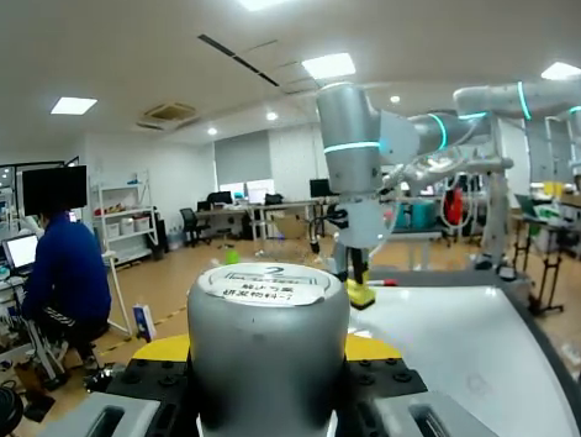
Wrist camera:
Of the point at x=218, y=251 and the probe at x=268, y=377, which sits deeper in the scene? Tell me briefly.
Answer: The point at x=218, y=251.
Of the point at x=299, y=143 and the point at x=175, y=415, which lies nearer to the camera? Answer in a sentence.
Answer: That's the point at x=175, y=415.
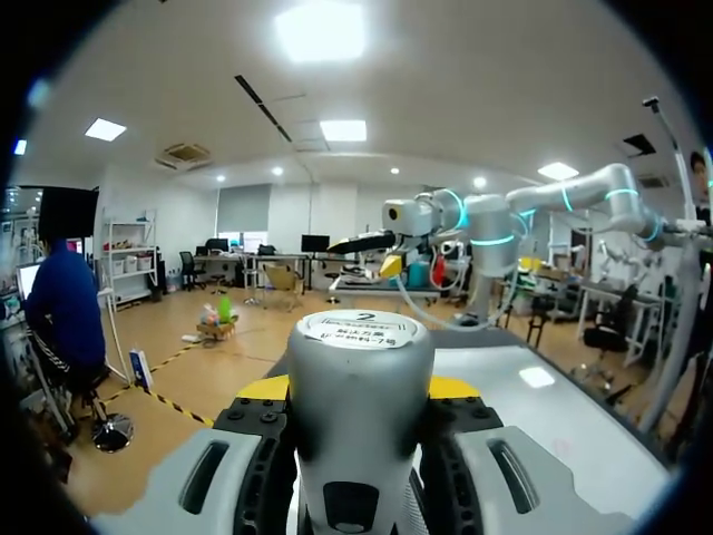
Of the point at x=235, y=207 and the probe at x=359, y=402, which sits deeper in the scene? Tell me briefly.
Answer: The point at x=235, y=207.
Of the point at x=353, y=103 and the point at x=291, y=314, which lies nearer to the camera? Answer in a sentence.
Answer: That's the point at x=353, y=103.
